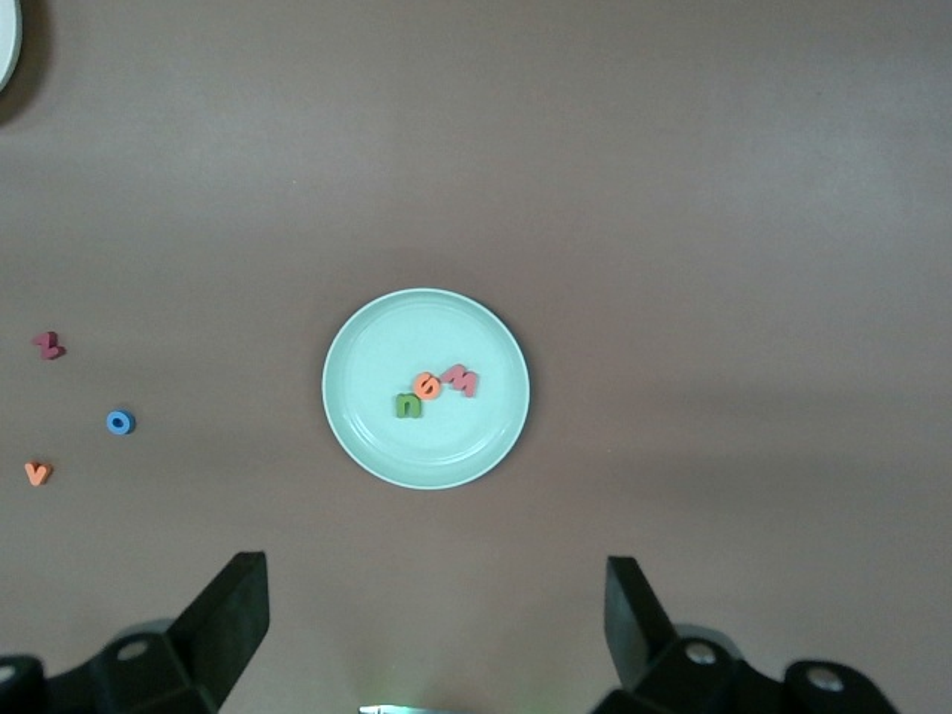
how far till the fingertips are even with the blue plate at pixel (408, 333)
The blue plate at pixel (408, 333) is 0.402 meters ahead.

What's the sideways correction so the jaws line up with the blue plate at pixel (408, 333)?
Looks like 0.054 meters to the left.

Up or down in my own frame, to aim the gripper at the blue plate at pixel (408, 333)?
In the gripper's own frame, the vertical direction toward the blue plate at pixel (408, 333) is up.

